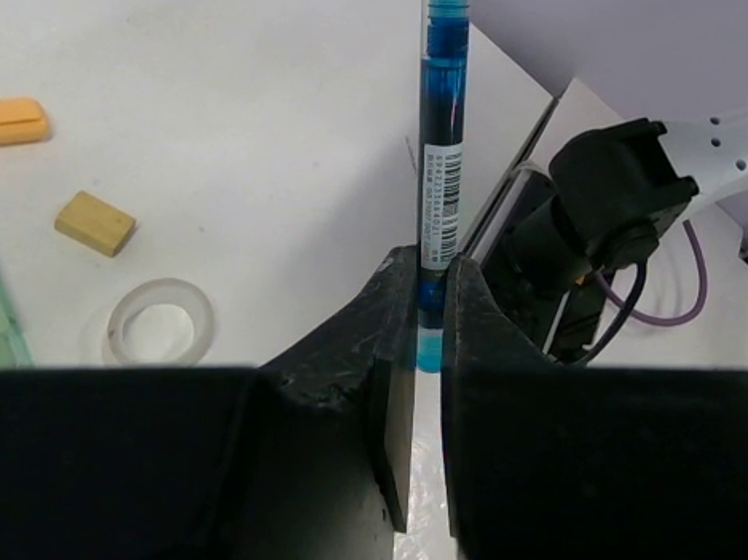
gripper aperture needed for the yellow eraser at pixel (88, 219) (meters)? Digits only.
0.024
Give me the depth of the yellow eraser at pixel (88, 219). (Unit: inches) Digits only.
12.8
